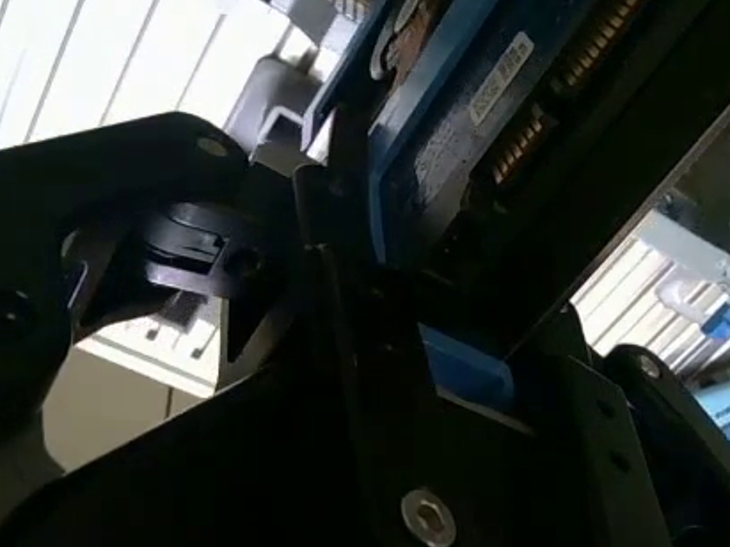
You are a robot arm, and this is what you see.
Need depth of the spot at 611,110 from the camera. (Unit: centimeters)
8.9 cm.
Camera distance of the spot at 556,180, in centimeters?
9.4 cm.
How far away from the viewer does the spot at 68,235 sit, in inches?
3.1 in.
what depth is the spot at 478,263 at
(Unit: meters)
0.103 m.
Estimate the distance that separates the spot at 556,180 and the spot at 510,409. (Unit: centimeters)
3.4 cm.
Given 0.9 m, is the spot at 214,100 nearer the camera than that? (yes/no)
Yes.
